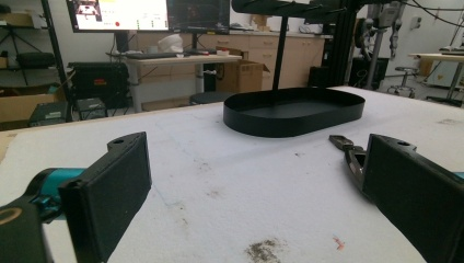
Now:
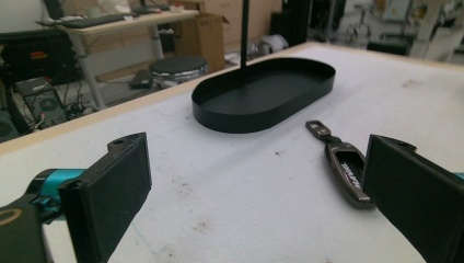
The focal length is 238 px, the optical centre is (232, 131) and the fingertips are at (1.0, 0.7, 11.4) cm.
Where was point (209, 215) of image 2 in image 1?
[223, 187]
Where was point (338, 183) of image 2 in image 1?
[356, 183]
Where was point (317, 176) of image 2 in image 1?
[335, 175]
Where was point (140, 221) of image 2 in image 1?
[159, 183]
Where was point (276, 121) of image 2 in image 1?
[300, 131]
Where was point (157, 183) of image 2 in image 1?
[181, 160]
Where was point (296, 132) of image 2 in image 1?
[318, 142]
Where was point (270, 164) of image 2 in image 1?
[289, 161]
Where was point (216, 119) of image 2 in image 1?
[243, 122]
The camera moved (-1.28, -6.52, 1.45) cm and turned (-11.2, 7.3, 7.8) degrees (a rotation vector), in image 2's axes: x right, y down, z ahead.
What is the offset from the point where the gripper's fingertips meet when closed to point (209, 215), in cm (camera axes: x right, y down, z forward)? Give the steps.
Same point in image 1: (223, 187)
Lens distortion: small
Corrected for the turn = (223, 187) rotated by (11.2, -7.3, -7.8) degrees = (197, 143)
Shift in y = 143 - 215 = -72 px
Pixels from centre = 143 - 131 = 12 px
Depth = (focal length * move down - pixels from centre * move ahead) / shift = (238 * (-6.52) - 12 * 1.45) / (-72) = (-1551.76 - 17.4) / (-72) = -1569.16 / (-72) = 21.8 cm
Right of the camera = (x - centre x) * depth / focal length = (209 - 232) * 21.8 / 238 = -2.1 cm
Down from the camera = (y - centre y) * depth / focal length = (215 - 131) * 21.8 / 238 = 7.7 cm
From the fingertips = (right, down, depth) - fingertips = (-2.1, 7.7, 21.8) - (1.0, 0.7, 11.4) = (-3.1, 7.0, 10.4) cm
Between the fingers? no
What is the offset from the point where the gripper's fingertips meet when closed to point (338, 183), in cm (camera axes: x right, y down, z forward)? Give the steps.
Same point in image 1: (356, 183)
Lens distortion: small
Corrected for the turn = (356, 183) rotated by (11.2, -7.3, -7.8) degrees = (320, 120)
Shift in y = 120 - 183 = -63 px
Pixels from centre = 120 - 131 = -11 px
Depth = (focal length * move down - pixels from centre * move ahead) / shift = (238 * (-6.52) - (-11) * 1.45) / (-63) = (-1551.76 - (-15.95)) / (-63) = -1535.81 / (-63) = 24.4 cm
Right of the camera ~ 11.0 cm
Down from the camera ~ 5.4 cm
From the fingertips = (right, down, depth) - fingertips = (11.0, 5.4, 24.4) - (1.0, 0.7, 11.4) = (10.0, 4.7, 13.0) cm
Between the fingers? no
